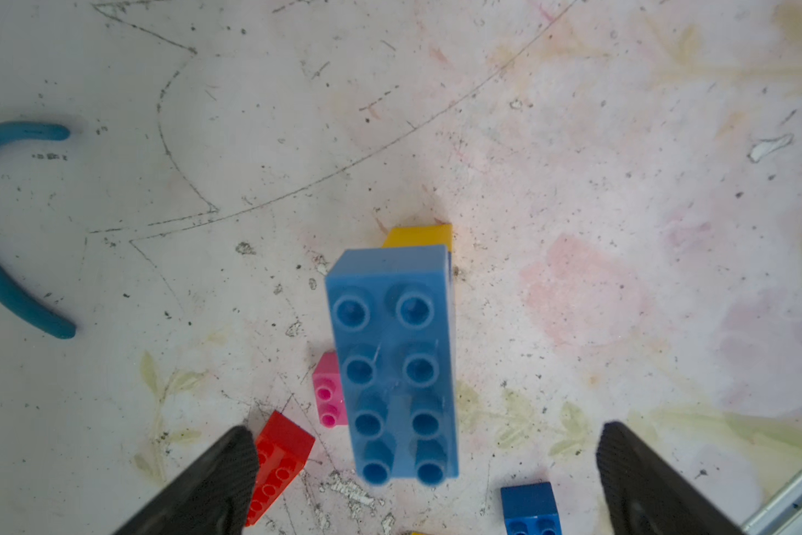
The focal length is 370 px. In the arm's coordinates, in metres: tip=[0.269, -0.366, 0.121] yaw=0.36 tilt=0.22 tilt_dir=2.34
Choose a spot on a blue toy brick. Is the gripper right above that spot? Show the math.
Blue toy brick: at (392, 361)
Where the gripper would land: (429, 430)
Error right in the picture: about -0.010 m
Error up in the picture: about 0.018 m
Picture right, in the arm's axes = (cos(yaw), sin(yaw)) = (cos(0.36), sin(0.36)) = (0.936, 0.352)
Picture up, in the arm's axes = (-sin(yaw), cos(yaw)) = (-0.352, 0.936)
Move = error right * picture right + error up * picture up = -0.010 * (0.936, 0.352) + 0.018 * (-0.352, 0.936) = (-0.016, 0.013) m
Goal = tip + move = (0.269, -0.366) + (-0.016, 0.013) = (0.253, -0.353) m
Length of the move = sqrt((-0.016)^2 + 0.013^2) = 0.021 m
Lined up (within 0.02 m)? 0.021 >= 0.02, so no
